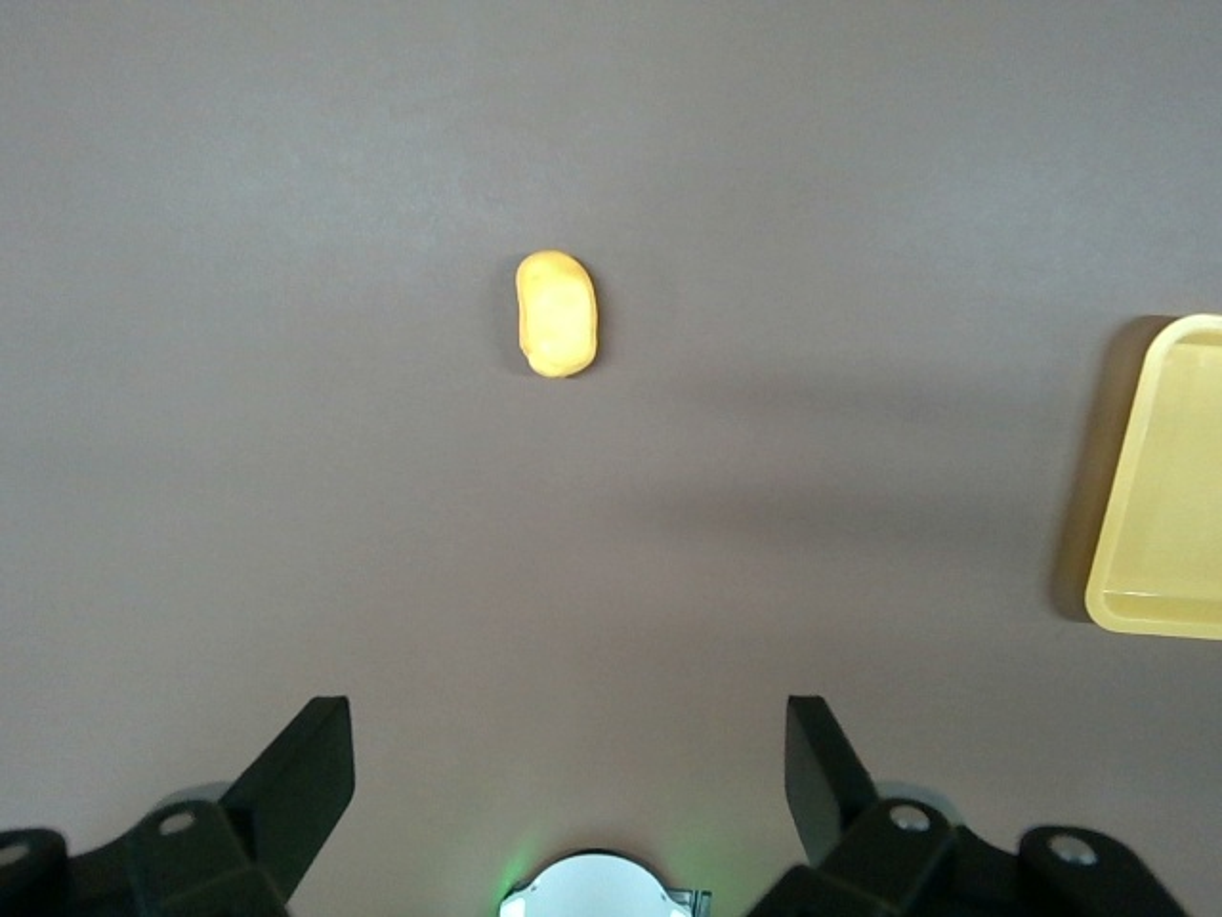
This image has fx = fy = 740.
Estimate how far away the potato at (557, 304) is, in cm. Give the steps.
Real size ≈ 9.0 cm
Endpoints: (554, 252), (562, 377)
Size in the image = √((562 - 554)² + (377 - 252)²) = 125 px
Distance = focal length × real size / size in the image = 740 × 9.0 / 125 = 53.3 cm
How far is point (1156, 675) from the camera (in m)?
0.635
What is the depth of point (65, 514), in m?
0.625
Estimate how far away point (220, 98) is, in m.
0.538
